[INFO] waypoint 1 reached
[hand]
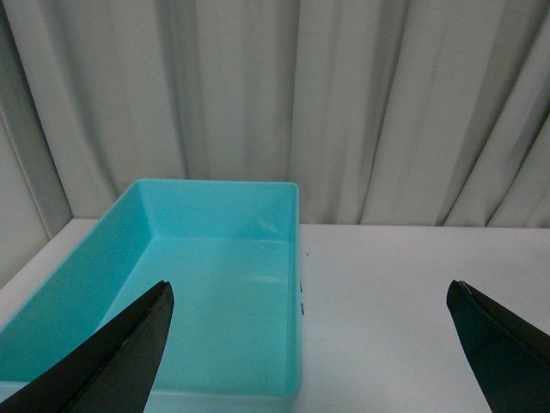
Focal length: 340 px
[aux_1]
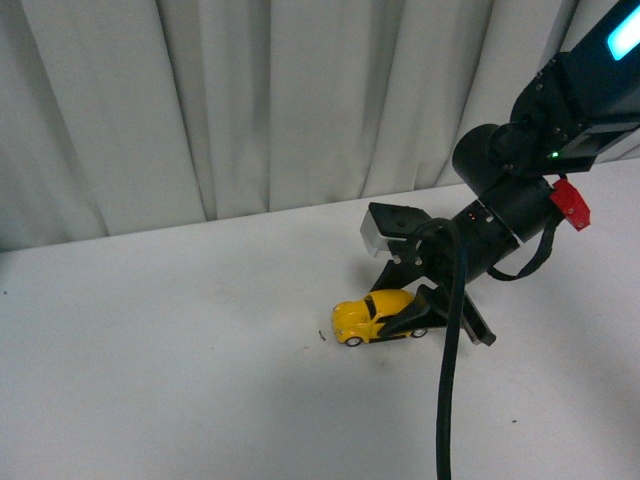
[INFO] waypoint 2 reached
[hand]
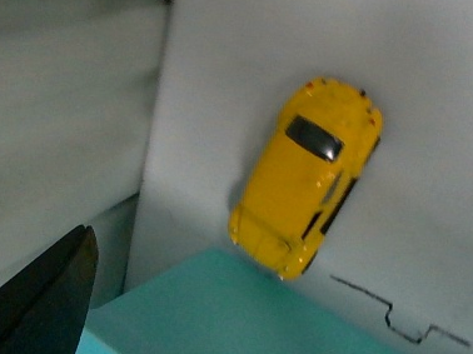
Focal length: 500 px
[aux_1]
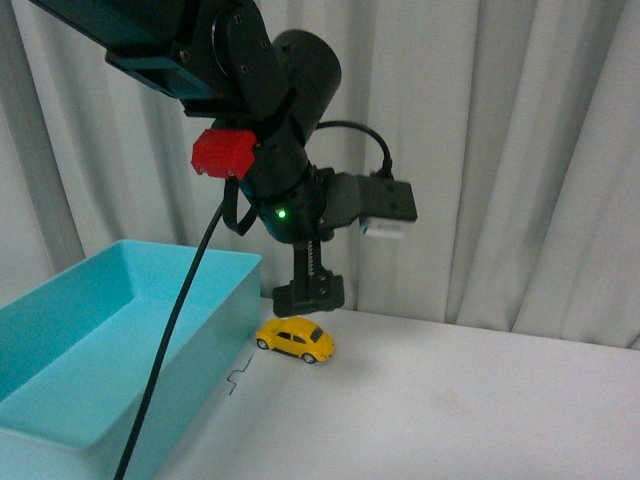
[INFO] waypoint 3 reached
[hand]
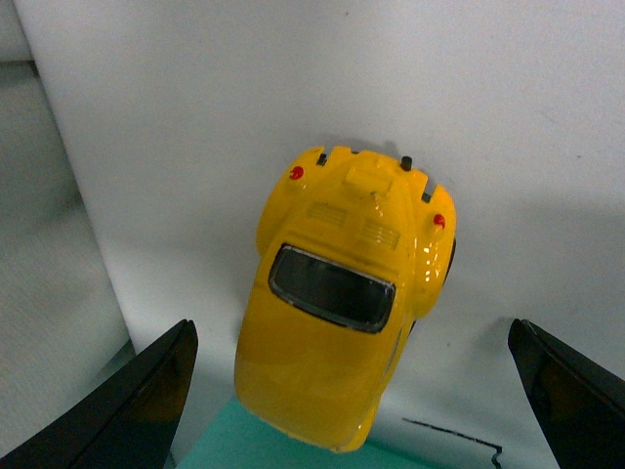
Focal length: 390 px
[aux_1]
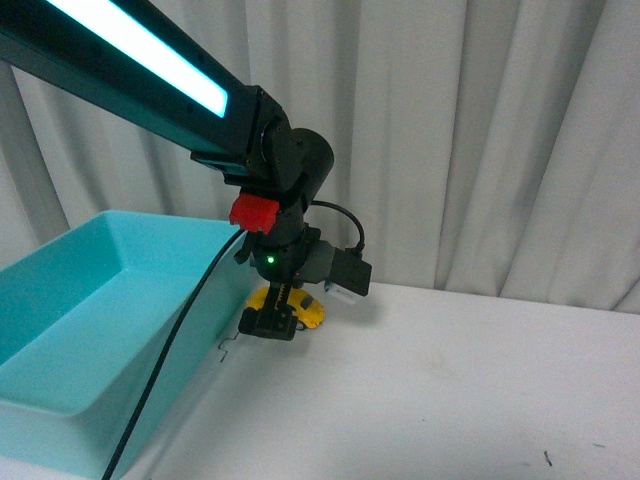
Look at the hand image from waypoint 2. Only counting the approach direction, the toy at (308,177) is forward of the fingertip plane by 10 cm.
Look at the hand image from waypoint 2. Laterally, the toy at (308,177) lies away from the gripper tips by 2 cm to the right.
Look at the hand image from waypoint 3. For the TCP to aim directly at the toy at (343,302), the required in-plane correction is 0 cm to the left and 2 cm up.
